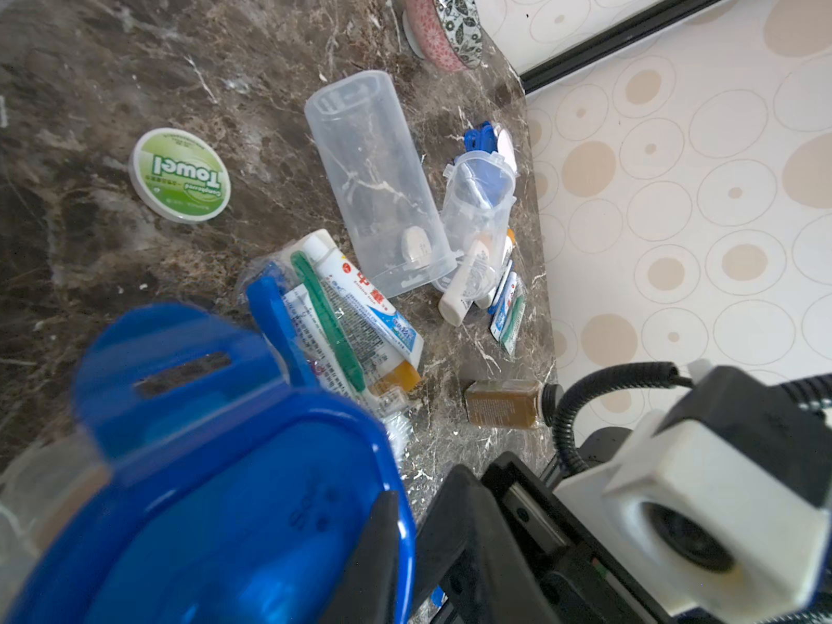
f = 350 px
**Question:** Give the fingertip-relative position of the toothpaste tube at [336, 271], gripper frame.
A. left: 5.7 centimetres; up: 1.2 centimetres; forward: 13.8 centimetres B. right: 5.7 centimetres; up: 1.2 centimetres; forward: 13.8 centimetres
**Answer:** A

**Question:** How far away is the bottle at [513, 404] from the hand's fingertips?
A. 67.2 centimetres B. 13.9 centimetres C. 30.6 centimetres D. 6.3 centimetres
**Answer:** C

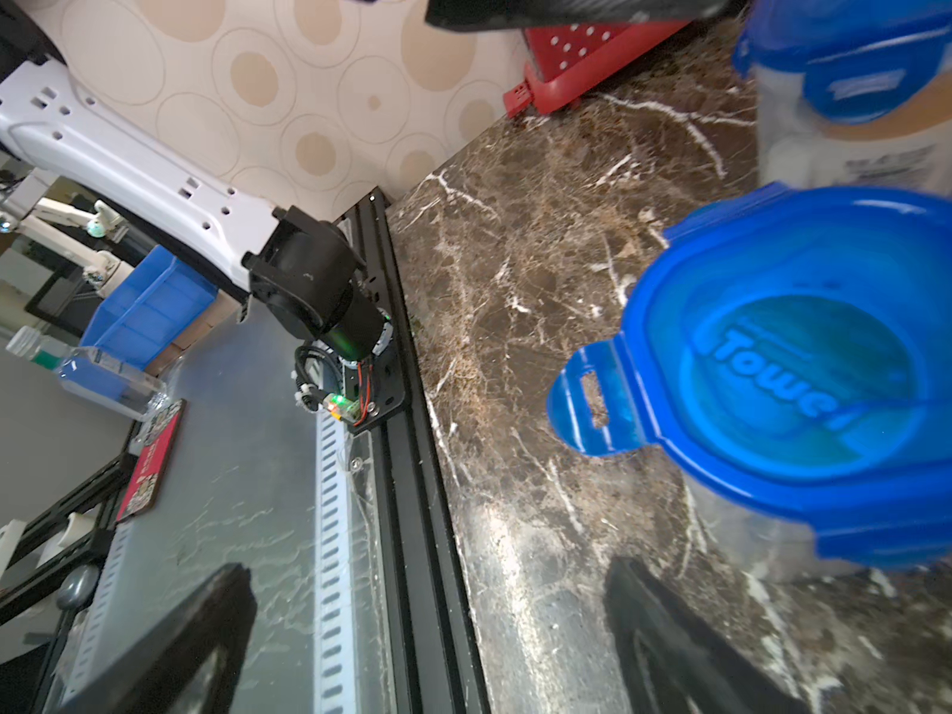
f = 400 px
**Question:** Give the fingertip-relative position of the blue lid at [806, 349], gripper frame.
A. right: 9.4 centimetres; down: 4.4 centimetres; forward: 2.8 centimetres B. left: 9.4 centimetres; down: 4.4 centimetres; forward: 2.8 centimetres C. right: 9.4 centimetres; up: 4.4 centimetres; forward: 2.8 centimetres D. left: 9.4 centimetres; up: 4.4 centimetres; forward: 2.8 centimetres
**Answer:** C

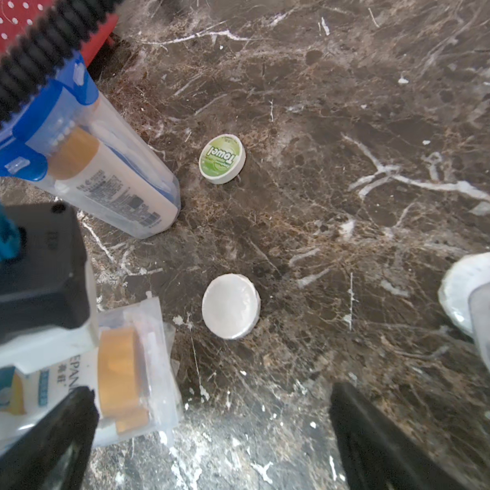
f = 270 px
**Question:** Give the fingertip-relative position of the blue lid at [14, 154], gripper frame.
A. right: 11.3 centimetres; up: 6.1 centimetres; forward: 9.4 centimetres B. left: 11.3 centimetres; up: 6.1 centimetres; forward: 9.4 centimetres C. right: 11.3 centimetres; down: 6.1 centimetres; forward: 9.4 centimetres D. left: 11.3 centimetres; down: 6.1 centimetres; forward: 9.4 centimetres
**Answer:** B

